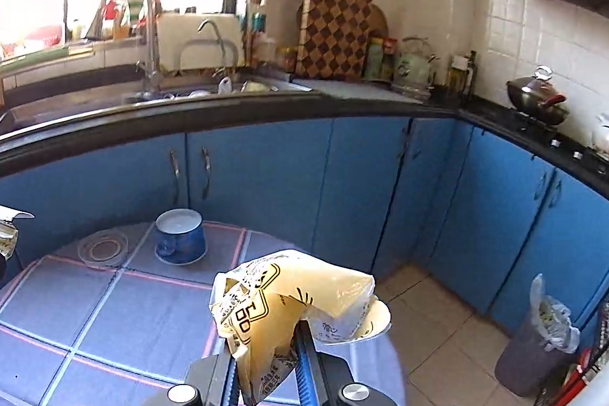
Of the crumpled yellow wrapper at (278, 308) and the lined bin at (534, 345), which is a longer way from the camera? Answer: the lined bin
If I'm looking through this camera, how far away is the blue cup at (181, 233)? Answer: about 46.4 centimetres
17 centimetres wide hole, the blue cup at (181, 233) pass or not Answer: yes
